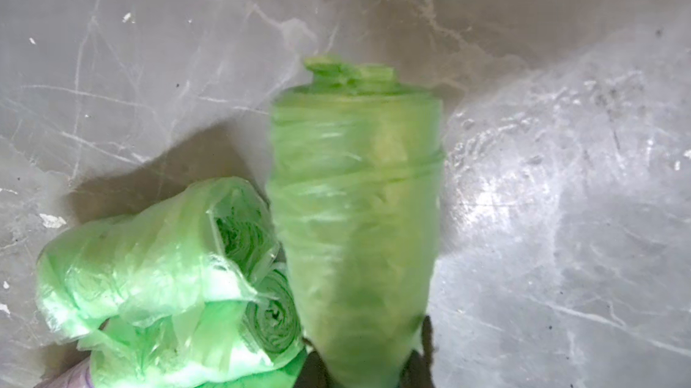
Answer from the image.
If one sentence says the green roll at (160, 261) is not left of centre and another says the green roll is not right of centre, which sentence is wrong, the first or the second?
the first
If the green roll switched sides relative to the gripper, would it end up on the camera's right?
yes
